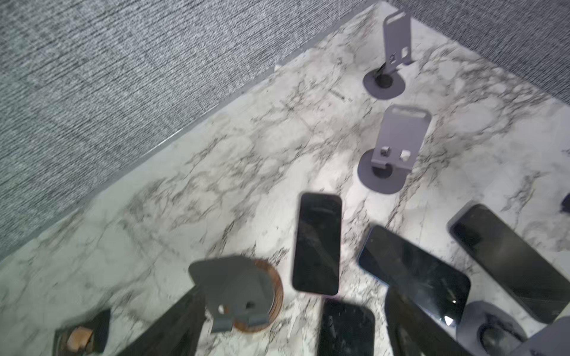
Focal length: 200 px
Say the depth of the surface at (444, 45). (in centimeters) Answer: Around 43.8 cm.
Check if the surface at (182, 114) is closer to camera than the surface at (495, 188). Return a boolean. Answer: False
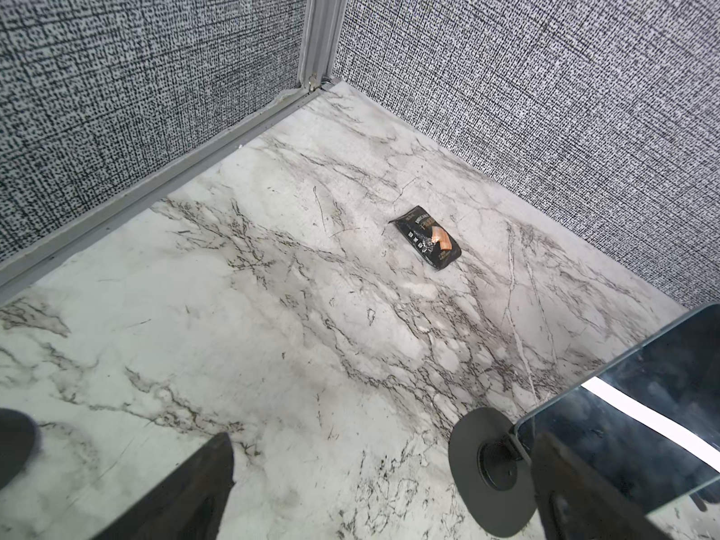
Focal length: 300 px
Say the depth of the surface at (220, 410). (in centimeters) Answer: Around 20.2 cm.
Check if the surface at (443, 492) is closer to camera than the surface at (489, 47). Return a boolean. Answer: True
